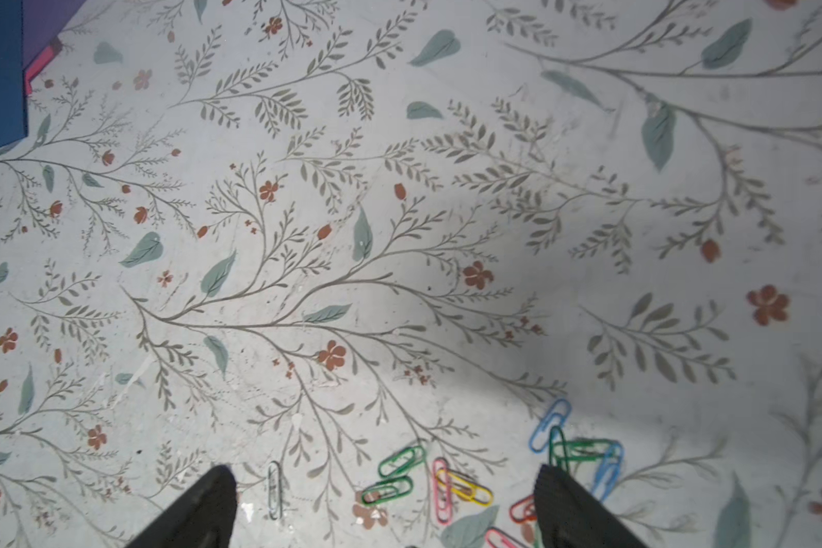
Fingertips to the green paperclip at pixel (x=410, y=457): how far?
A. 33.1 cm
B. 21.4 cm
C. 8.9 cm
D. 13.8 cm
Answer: C
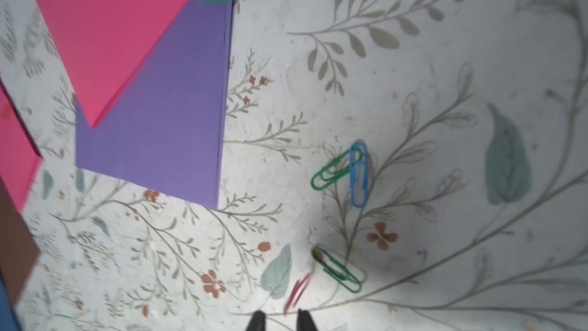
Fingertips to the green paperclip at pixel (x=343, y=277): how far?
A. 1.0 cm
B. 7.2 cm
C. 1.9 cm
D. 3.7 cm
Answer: D
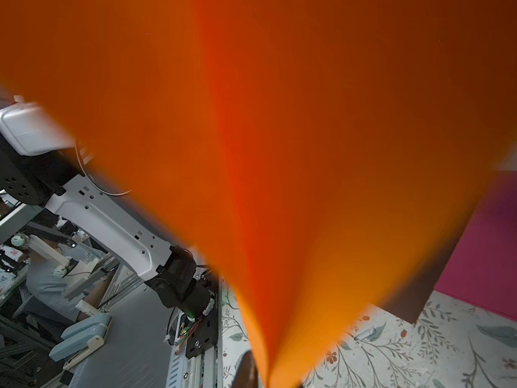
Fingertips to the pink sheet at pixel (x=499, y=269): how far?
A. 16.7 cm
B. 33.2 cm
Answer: B
